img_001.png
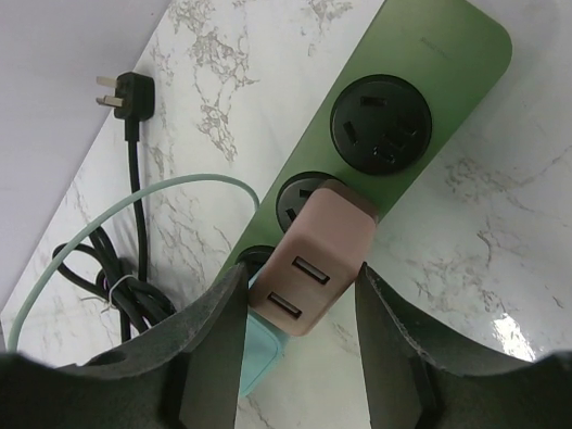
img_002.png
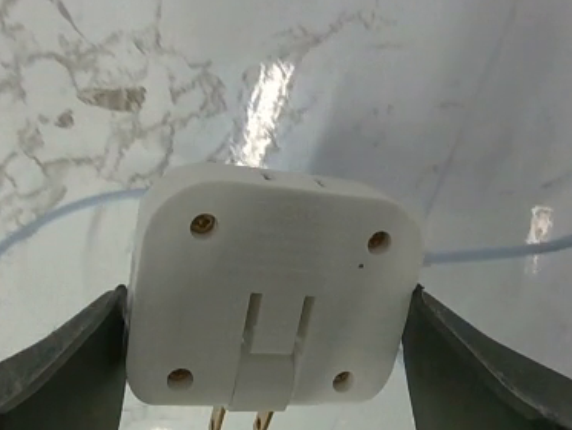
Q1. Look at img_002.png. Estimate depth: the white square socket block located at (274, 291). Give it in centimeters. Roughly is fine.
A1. 13cm

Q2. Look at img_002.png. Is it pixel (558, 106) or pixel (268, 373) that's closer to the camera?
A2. pixel (268, 373)

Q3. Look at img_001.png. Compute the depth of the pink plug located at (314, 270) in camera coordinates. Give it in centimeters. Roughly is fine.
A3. 14cm

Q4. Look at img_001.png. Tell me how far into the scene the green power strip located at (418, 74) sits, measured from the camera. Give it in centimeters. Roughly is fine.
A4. 14cm

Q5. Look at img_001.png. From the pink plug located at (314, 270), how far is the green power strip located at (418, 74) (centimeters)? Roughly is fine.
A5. 7cm

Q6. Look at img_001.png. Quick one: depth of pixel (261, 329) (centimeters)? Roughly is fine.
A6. 15cm

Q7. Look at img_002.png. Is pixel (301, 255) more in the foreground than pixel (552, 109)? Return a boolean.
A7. true

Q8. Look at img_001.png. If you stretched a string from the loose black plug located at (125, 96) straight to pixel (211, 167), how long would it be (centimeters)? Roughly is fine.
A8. 11cm

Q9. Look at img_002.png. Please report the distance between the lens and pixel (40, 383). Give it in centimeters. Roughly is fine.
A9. 9cm

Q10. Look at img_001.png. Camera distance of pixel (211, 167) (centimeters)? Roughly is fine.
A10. 29cm

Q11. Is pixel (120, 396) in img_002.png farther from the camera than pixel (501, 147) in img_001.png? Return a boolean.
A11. false

